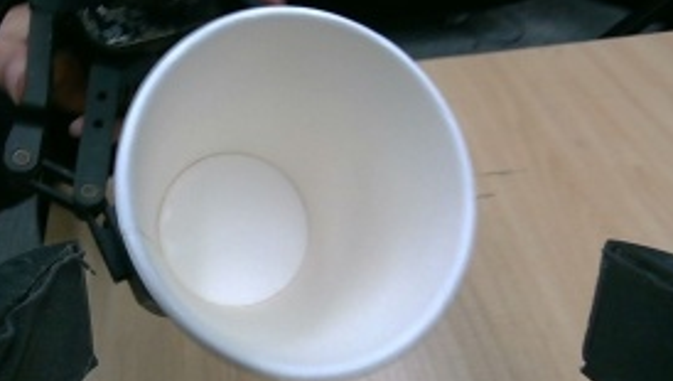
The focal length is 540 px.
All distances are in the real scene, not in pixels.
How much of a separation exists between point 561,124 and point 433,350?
9.17 inches

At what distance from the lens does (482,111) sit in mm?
443

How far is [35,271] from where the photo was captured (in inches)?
2.78

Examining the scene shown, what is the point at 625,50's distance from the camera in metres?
0.515

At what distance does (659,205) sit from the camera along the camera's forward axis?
1.234 ft

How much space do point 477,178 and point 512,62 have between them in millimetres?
159

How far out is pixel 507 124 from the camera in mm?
433

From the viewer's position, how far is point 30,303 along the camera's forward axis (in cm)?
6.5

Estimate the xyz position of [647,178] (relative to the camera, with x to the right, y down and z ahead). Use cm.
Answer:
(21.7, -0.8, 39.5)

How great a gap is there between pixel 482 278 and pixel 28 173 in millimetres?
255

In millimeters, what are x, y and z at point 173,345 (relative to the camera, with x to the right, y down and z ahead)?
(-90, 86, 284)

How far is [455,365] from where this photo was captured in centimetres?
28.6

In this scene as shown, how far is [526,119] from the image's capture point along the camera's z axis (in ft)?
1.440

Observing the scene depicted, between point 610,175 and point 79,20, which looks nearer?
point 79,20

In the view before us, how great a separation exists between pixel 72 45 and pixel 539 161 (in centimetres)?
32.7

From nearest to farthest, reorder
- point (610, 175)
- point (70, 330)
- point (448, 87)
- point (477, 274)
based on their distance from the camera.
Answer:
point (70, 330) → point (477, 274) → point (610, 175) → point (448, 87)

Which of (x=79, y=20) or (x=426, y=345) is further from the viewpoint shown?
(x=426, y=345)

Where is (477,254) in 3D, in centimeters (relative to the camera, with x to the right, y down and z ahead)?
(8.7, 4.0, 34.0)

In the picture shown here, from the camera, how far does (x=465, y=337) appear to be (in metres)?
0.297

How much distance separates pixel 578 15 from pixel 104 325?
5.587ft

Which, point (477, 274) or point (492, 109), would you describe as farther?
point (492, 109)

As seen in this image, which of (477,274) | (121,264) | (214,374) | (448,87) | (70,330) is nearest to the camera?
(70,330)
